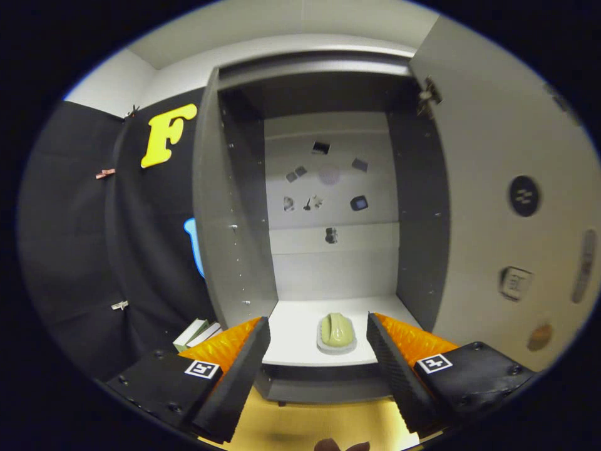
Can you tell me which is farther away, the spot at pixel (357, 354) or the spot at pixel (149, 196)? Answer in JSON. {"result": "spot at pixel (149, 196)"}
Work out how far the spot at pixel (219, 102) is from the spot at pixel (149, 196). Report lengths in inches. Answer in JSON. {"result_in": 24.9}
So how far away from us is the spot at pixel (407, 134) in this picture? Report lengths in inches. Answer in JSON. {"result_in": 14.3}
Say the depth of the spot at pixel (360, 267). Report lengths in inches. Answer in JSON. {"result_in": 20.7}
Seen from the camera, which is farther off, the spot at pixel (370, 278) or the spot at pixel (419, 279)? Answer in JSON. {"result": "spot at pixel (370, 278)"}
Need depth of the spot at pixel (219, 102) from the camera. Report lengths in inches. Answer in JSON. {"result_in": 11.3}
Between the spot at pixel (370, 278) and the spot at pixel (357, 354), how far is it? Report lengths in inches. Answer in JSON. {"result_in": 11.1}
